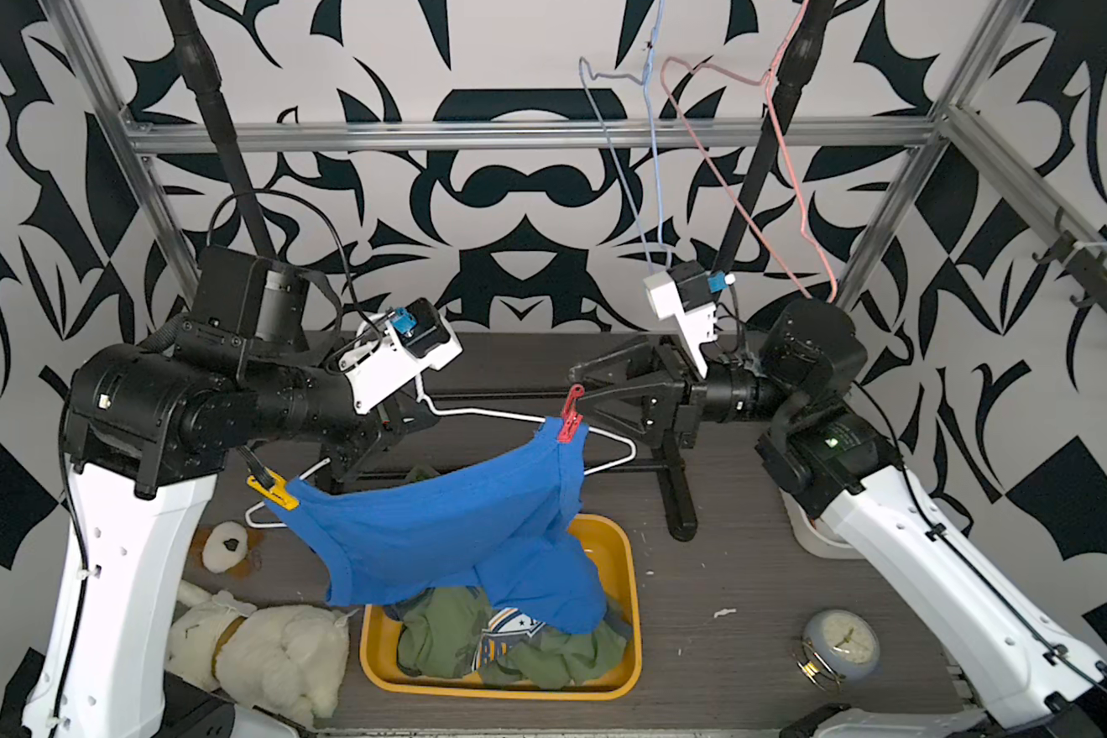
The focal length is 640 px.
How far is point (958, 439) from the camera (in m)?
0.928
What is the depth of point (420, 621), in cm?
80.7
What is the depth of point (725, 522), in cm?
96.1
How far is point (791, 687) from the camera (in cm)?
83.9
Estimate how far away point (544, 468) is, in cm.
60.3
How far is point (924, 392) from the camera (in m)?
0.992
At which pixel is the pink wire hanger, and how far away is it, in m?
(769, 244), 1.153 m
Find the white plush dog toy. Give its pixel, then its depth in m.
(289, 662), 0.741 m
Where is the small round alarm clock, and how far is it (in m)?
(847, 641), 0.827 m
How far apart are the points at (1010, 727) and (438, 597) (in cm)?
57.2
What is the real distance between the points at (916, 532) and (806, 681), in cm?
47.3
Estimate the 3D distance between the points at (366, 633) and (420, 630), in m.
0.068
